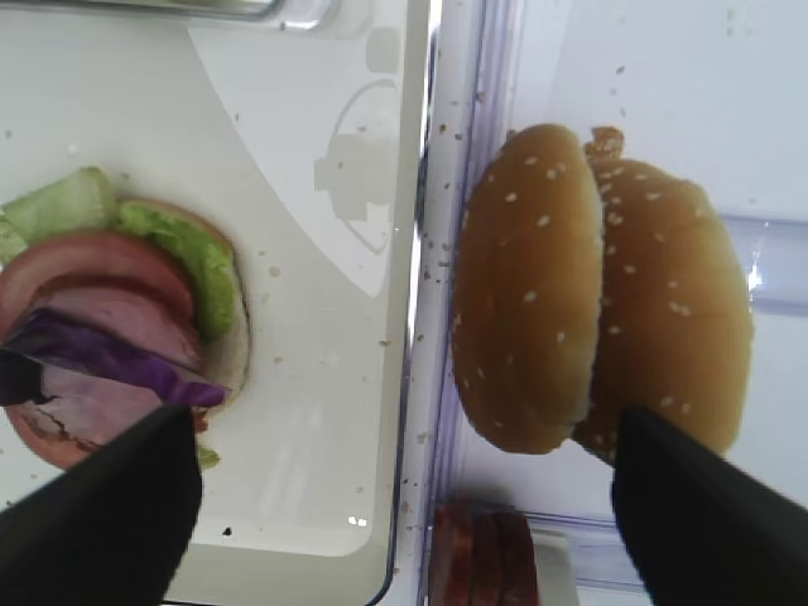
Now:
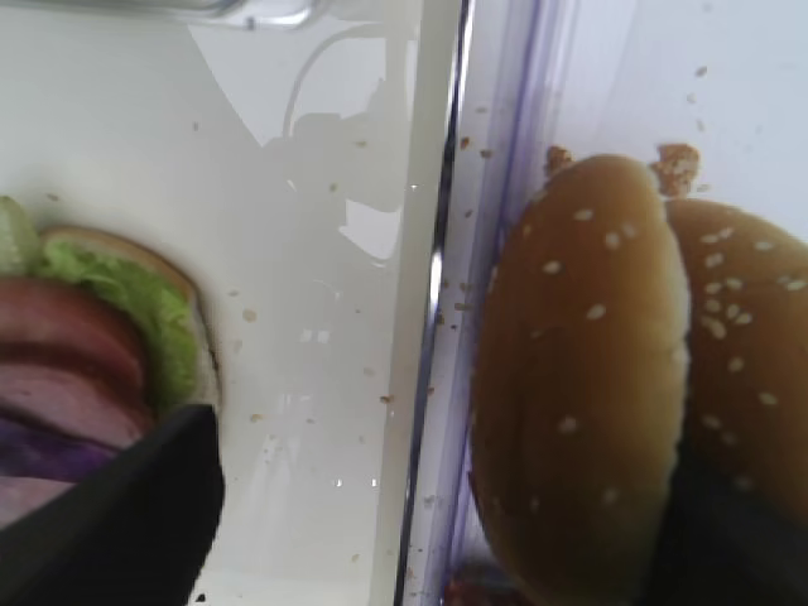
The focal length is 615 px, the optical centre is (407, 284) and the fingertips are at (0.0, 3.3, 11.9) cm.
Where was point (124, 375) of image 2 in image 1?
[180, 304]
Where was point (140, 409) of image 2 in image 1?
[191, 332]
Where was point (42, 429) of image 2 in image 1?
[118, 341]
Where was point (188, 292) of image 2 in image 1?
[228, 249]
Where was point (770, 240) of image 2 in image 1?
[646, 174]
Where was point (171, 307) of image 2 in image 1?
[214, 257]
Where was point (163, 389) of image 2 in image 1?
[207, 325]
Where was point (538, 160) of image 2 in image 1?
[499, 140]
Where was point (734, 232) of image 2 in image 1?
[623, 171]
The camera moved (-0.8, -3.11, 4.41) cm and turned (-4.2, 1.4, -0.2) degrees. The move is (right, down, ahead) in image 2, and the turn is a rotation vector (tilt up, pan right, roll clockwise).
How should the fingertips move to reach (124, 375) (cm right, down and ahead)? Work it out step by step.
Same point in image 1: (180, 304)
Lens distortion: small
With the camera's turn undone = (180, 304) rotated by (4.2, -1.4, 0.2) degrees = (163, 258)
Shift in y = 258 - 375 = -117 px
Pixels from centre = 258 - 284 = -26 px
Depth = (focal length × move down - pixels from centre × move ahead) / shift = (615 × (-3.11) - (-26) × 4.41) / (-117) = (-1912.65 - (-114.66)) / (-117) = -1797.99 / (-117) = 15.4 cm
Right of the camera = (x - centre x) × depth / focal length = (124 - 407) × 15.4 / 615 = -7.1 cm
Down from the camera = (y - centre y) × depth / focal length = (375 - 284) × 15.4 / 615 = 2.3 cm
From the fingertips = (right, down, depth) - fingertips = (-7.1, 2.3, 15.4) - (0.0, 3.3, 11.9) = (-7.1, -1.0, 3.5) cm
Between the fingers? no
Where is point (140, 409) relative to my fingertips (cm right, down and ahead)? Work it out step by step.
Same point in image 1: (191, 332)
Lens distortion: small
With the camera's turn undone = (191, 332) rotated by (4.2, -1.4, 0.2) degrees = (175, 286)
Shift in y = 286 - 409 = -123 px
Pixels from centre = 286 - 284 = 2 px
Depth = (focal length × move down - pixels from centre × move ahead) / shift = (615 × (-3.11) - 2 × 4.41) / (-123) = (-1912.65 - 8.82) / (-123) = -1921.47 / (-123) = 15.6 cm
Right of the camera = (x - centre x) × depth / focal length = (140 - 407) × 15.6 / 615 = -6.8 cm
Down from the camera = (y - centre y) × depth / focal length = (409 - 284) × 15.6 / 615 = 3.2 cm
From the fingertips = (right, down, depth) - fingertips = (-6.8, 3.2, 15.6) - (0.0, 3.3, 11.9) = (-6.8, -0.1, 3.7) cm
Between the fingers? no
